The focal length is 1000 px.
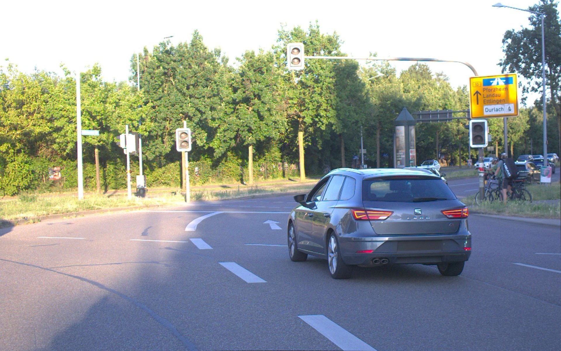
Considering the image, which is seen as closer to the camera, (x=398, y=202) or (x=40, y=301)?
(x=40, y=301)

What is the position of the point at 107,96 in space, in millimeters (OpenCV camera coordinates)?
(-10188, -4444, 59504)

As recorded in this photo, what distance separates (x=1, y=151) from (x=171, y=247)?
148ft

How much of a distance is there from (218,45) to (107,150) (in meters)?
12.4

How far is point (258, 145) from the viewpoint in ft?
261

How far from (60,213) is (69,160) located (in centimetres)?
3717

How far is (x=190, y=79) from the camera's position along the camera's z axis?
72.9m

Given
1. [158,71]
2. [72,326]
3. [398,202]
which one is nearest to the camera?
[72,326]

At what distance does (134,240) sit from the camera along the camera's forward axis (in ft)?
66.5

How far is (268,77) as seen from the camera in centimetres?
7922

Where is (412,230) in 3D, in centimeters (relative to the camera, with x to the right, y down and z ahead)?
(157, 68, 1175)

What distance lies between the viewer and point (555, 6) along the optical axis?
189 feet

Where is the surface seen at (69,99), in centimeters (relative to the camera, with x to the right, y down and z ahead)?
(-1272, -439, 6079)

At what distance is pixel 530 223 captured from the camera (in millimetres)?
25007

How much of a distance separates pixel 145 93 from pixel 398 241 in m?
52.2

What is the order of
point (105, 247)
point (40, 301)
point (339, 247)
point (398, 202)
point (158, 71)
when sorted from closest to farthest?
point (40, 301)
point (398, 202)
point (339, 247)
point (105, 247)
point (158, 71)

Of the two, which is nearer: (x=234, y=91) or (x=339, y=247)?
(x=339, y=247)

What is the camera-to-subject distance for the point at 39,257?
16804 millimetres

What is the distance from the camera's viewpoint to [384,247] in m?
11.7

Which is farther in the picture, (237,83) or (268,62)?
(268,62)

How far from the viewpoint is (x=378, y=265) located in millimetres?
11860

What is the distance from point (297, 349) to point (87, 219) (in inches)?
873

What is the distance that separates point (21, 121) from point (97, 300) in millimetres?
51179
